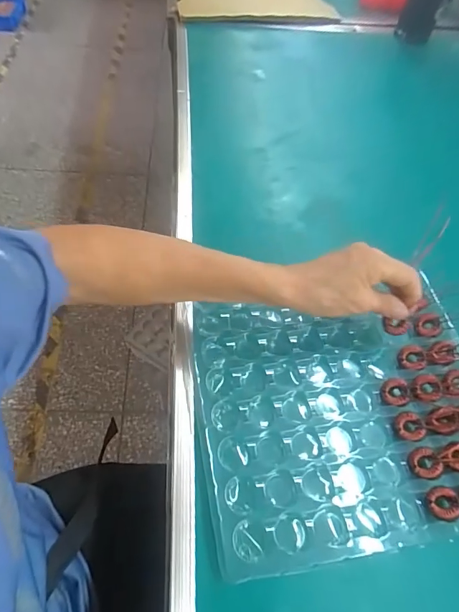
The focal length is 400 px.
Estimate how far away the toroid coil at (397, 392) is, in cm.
39.2
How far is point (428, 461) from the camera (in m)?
0.355
